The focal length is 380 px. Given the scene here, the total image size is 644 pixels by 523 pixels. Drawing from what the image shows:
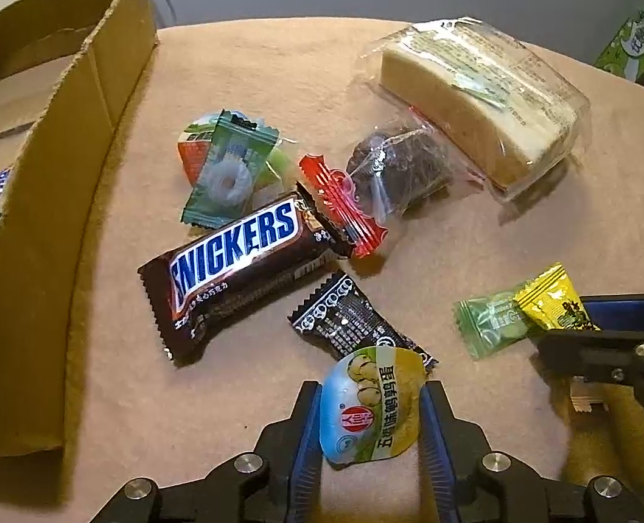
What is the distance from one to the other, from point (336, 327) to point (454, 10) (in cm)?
71.5

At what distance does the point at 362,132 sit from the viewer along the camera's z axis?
180mm

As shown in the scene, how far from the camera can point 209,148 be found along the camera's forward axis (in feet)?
0.44

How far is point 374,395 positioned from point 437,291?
0.194ft

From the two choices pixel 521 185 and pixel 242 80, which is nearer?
pixel 521 185

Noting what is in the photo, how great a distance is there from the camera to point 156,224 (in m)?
0.15

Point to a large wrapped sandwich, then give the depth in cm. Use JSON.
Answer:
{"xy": [483, 97], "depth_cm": 16.0}

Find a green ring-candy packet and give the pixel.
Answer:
(227, 173)

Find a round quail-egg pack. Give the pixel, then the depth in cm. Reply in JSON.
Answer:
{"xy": [371, 406], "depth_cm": 10.4}

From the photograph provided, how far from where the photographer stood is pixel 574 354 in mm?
111

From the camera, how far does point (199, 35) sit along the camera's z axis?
21.2 centimetres

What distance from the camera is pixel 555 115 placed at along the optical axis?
0.521 feet

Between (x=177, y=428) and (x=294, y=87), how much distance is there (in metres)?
0.17

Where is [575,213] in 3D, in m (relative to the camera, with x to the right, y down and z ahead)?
(0.142, -0.031, 0.176)

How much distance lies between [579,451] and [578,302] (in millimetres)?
67

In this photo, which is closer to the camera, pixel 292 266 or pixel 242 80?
pixel 292 266

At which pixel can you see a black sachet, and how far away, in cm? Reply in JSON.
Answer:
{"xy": [357, 317], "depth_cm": 13.4}

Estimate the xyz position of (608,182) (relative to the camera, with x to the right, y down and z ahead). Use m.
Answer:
(0.188, -0.059, 0.192)

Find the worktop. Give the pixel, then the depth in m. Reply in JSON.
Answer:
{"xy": [591, 208], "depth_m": 0.179}

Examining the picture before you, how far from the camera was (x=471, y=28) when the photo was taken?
182 mm

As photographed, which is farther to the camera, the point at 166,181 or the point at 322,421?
the point at 166,181

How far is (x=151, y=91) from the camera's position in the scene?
183mm

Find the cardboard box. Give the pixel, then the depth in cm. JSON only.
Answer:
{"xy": [69, 231], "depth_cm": 12.3}
